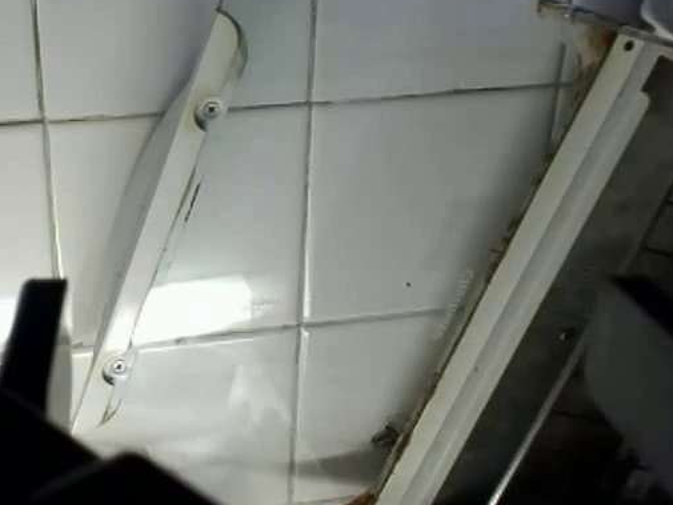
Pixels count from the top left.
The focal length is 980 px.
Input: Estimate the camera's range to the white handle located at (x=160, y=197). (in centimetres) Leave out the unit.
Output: 41.4
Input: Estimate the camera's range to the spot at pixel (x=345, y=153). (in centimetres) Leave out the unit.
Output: 43.2
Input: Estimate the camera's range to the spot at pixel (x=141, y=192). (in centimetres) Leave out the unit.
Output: 41.0
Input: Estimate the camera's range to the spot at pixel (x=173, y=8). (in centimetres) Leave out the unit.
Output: 37.6
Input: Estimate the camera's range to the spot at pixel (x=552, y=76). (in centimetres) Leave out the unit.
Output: 44.7
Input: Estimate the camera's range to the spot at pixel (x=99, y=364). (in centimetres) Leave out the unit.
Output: 44.6
